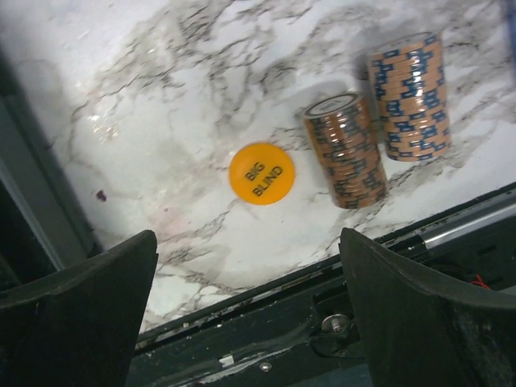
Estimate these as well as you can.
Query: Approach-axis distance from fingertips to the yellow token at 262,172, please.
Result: 0.082 metres
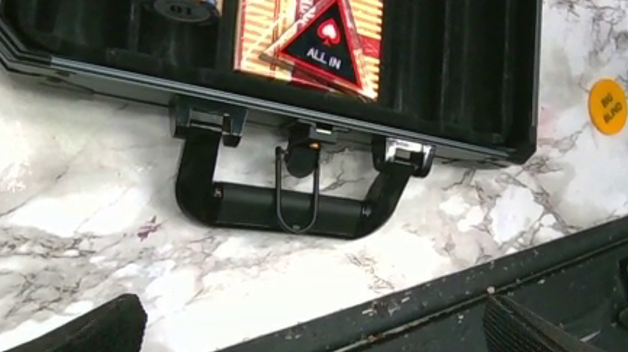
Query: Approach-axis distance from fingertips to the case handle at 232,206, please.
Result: 0.131 metres
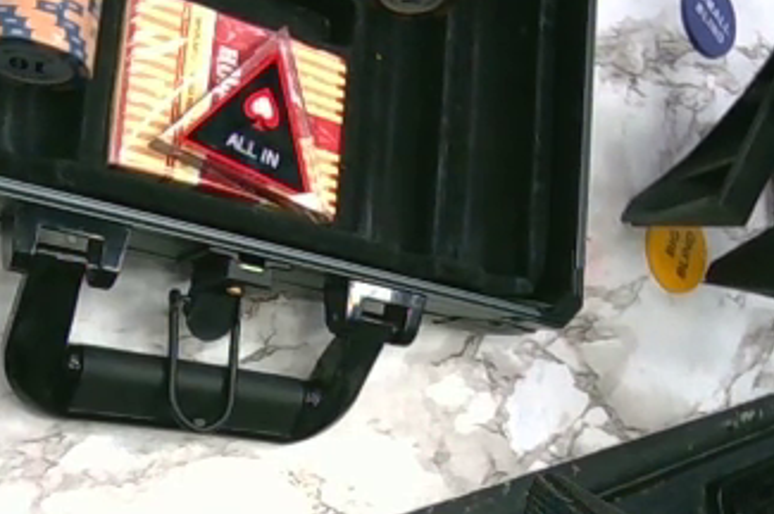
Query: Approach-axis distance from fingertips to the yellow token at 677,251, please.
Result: 0.298 metres
